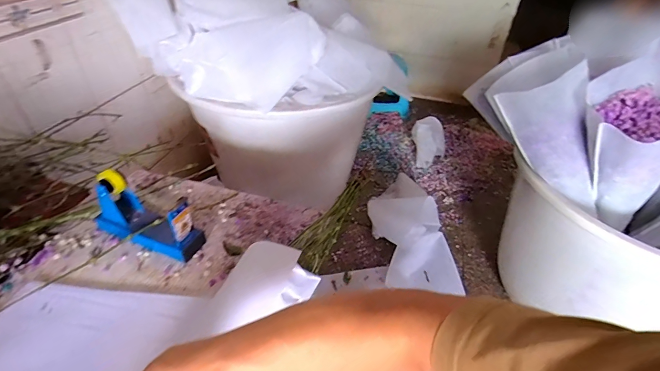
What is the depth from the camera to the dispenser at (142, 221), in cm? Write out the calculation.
Opposite edges: (95, 189), (205, 238)
Physical span parallel to the image plane: about 21.6 cm
Span in pixels = sqrt((205 - 95)^2 + (238 - 189)^2) = 120 px
Focal length: about 360 px
Depth = focal length * physical span / span in pixels = 360 * 21.6 / 120 = 64.8 cm
